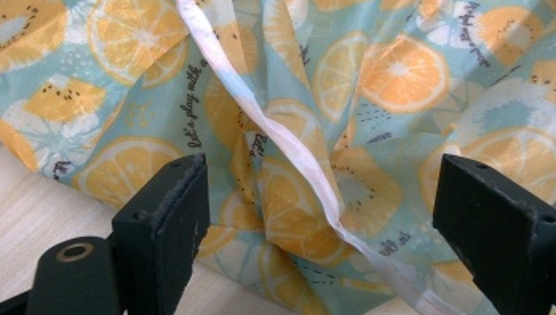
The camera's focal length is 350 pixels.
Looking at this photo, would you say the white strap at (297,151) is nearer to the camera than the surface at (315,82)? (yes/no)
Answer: yes
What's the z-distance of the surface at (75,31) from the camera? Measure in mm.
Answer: 160 mm
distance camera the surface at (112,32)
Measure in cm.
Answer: 16.6 cm
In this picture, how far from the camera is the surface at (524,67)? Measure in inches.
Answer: 5.4 in
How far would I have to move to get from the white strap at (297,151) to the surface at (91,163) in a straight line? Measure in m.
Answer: 0.083 m
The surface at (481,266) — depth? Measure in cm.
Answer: 8.0 cm
